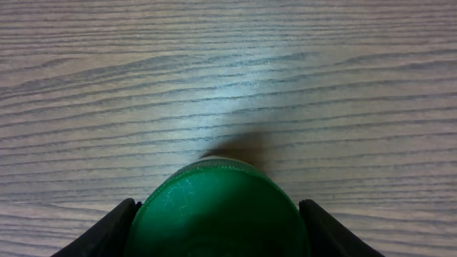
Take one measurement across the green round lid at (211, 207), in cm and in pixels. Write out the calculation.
Real size: about 5.1 cm
Edge pixels: (141, 207), (295, 207)
Apparent size = 295 - 141 = 154 px
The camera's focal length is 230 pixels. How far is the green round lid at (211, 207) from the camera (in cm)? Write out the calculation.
Depth = focal length * real size / apparent size = 230 * 5.1 / 154 = 7.6 cm
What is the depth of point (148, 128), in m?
0.183
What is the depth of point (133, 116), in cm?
18.3
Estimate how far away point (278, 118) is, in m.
0.176
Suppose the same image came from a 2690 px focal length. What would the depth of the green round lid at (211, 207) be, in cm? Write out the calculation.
Depth = focal length * real size / apparent size = 2690 * 5.1 / 154 = 89.1 cm
